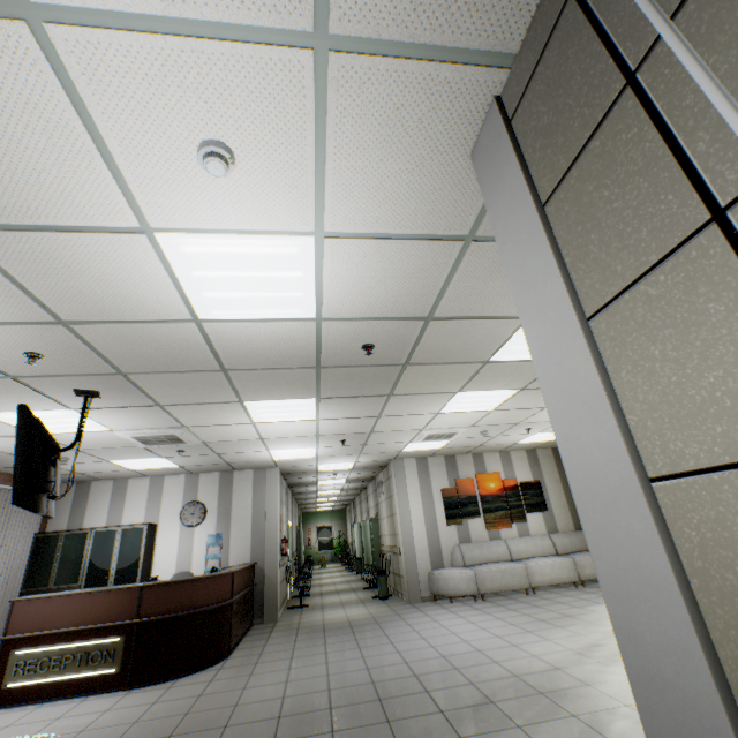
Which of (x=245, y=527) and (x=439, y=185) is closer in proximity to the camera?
(x=439, y=185)

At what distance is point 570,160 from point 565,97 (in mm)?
222

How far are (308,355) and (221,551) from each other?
6.89 metres

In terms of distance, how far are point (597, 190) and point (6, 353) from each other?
4448mm

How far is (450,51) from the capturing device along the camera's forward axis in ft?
4.92

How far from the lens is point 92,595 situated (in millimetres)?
5109

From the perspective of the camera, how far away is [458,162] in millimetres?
1948

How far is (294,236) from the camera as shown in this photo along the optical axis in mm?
2326

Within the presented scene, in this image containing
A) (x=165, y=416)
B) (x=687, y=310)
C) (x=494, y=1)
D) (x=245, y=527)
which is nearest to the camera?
(x=687, y=310)

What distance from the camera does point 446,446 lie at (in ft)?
29.4

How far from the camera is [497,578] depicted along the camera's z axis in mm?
8148

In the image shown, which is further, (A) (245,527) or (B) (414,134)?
(A) (245,527)

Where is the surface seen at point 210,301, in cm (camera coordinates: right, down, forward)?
(-122, -52, 284)

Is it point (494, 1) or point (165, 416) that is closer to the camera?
point (494, 1)

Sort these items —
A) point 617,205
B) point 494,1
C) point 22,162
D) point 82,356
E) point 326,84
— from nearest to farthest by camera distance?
point 617,205
point 494,1
point 326,84
point 22,162
point 82,356

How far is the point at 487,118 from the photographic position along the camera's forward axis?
5.66 feet

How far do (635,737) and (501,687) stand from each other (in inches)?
51.7

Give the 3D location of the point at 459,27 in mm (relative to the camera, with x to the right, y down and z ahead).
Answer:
(348, -1316, 1420)

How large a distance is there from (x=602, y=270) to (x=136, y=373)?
4.18 metres

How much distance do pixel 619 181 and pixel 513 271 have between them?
0.53 metres

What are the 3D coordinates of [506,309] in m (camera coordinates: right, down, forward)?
(1.26, -0.54, 3.37)

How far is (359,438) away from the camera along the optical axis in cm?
737

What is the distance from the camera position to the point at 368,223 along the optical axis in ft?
7.46
